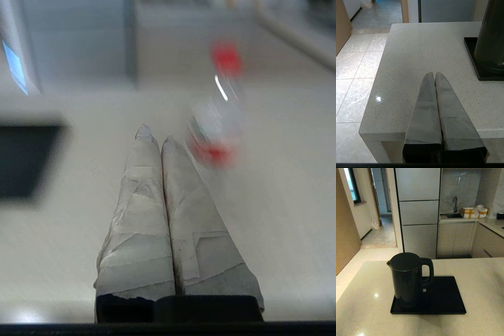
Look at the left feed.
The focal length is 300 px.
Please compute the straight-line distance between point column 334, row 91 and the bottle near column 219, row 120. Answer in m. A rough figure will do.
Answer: about 0.52 m
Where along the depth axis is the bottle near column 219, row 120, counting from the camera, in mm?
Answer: about 387 mm
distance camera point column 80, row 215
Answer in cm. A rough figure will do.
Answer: about 39 cm
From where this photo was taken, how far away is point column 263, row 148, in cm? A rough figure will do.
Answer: about 55 cm
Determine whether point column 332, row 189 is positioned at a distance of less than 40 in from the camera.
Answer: yes
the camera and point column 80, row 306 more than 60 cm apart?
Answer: no
